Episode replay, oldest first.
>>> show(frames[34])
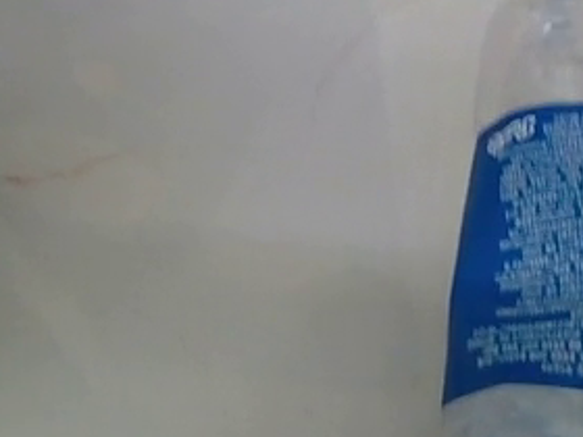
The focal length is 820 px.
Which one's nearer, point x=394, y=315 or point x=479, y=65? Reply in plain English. The closer one is point x=394, y=315.
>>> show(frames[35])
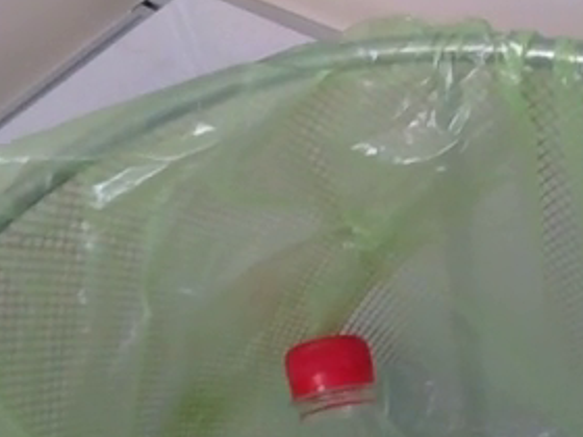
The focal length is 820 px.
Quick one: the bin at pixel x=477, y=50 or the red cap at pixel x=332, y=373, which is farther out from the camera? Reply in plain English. I'd go with the red cap.
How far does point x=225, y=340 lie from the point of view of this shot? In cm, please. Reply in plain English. I'd say 28.1 centimetres.
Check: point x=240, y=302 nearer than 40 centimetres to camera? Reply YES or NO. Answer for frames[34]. YES
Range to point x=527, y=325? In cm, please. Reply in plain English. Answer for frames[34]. I'd estimate 17.4 centimetres.
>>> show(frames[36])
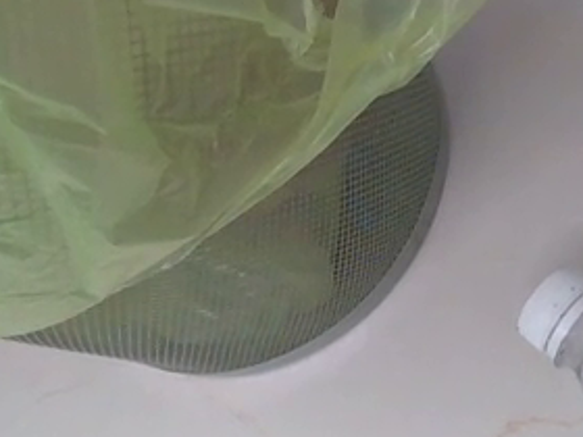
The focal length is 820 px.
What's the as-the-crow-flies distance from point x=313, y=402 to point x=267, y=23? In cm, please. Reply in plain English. The distance is about 21.3 centimetres.
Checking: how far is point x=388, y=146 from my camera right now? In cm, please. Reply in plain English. Depth: 31.4 centimetres.
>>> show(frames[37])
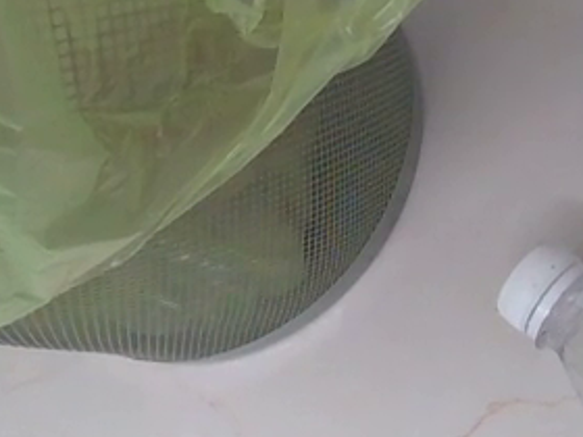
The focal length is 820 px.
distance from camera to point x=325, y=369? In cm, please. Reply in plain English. Maybe 34.3 centimetres.
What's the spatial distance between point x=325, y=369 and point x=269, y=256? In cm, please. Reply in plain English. The distance is about 7.9 centimetres.
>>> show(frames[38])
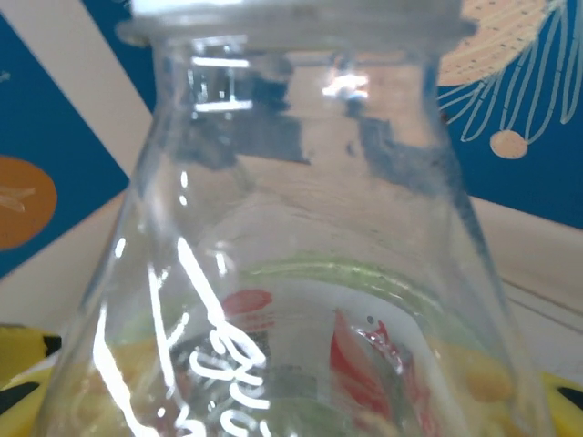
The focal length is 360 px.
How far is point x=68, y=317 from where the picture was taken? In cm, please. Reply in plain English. Close to 73.1 centimetres.
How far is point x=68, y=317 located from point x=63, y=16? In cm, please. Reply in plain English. It's about 55.8 centimetres.
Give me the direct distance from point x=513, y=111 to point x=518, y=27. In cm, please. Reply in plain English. Somewhere around 7.8 centimetres.
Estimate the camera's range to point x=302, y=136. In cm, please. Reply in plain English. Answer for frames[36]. Somewhere near 21.1 centimetres.
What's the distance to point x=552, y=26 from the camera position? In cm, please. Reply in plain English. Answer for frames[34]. Maybe 23.1 centimetres.
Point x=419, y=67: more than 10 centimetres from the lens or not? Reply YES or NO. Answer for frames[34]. YES
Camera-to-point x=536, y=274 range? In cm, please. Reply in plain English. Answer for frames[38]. Estimated at 45.2 centimetres.
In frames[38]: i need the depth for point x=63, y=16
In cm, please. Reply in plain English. Estimated at 55.3 centimetres.
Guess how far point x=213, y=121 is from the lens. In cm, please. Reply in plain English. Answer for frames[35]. It's roughly 22.8 centimetres from the lens.
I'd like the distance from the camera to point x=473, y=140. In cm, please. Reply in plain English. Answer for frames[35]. 22.8 centimetres.
